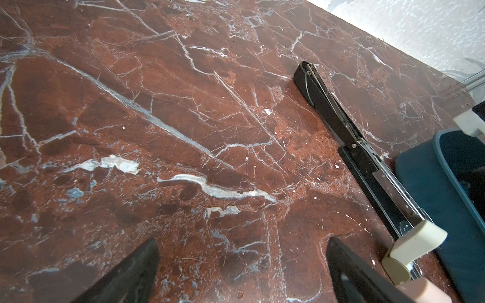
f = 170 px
teleop check: sideways distance from claw to the blue tub seen at column 418, row 175? [millimeters]
=> Right by 259 millimeters.
How far must the jaws travel forward to reach the level of the blue tub seen at column 418, row 175? [millimeters]
=> 141 millimeters.
